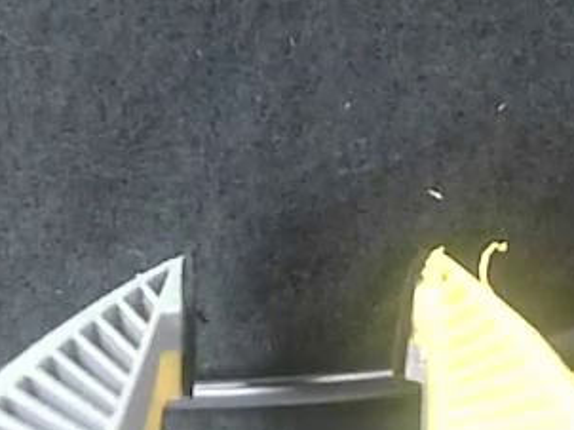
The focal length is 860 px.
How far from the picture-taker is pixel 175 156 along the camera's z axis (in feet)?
0.469

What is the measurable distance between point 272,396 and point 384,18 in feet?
0.207

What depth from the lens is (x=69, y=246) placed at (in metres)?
0.145

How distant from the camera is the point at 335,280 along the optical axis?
0.453ft

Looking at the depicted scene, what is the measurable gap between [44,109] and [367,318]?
0.065 metres

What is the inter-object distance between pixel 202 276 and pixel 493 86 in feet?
0.182

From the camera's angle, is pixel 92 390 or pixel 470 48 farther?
pixel 470 48

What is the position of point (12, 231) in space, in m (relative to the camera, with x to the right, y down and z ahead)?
(-0.047, 0.003, 0.147)

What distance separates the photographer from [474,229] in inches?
5.32

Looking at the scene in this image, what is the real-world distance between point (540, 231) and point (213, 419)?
0.194 feet

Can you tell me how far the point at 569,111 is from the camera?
13.4 centimetres

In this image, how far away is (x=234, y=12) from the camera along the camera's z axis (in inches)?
5.61

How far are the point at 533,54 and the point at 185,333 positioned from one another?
0.227ft

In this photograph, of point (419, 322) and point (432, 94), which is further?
point (432, 94)

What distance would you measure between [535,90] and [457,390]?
0.184 ft

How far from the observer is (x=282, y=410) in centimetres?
13.9

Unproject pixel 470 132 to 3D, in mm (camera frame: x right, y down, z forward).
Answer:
(29, -13, 136)

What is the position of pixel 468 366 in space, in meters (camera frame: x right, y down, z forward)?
(0.021, 0.017, 0.103)

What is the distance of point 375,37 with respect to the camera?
139mm

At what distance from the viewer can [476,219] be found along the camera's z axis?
13.5 centimetres
